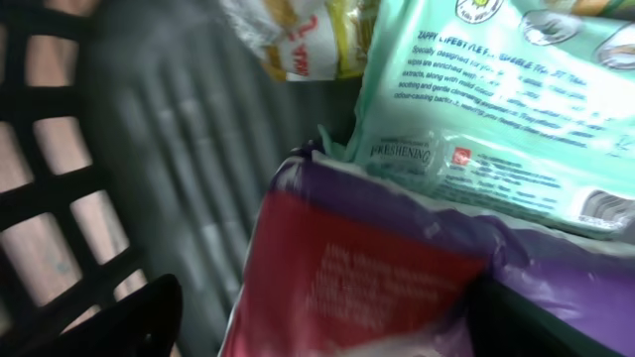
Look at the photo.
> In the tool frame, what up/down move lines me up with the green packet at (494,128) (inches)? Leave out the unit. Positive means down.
-1.7
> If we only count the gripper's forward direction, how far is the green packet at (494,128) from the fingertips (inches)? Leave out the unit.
0.8
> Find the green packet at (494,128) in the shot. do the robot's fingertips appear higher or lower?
lower
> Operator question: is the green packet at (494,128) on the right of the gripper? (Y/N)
Y
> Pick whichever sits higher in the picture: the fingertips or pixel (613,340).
the fingertips
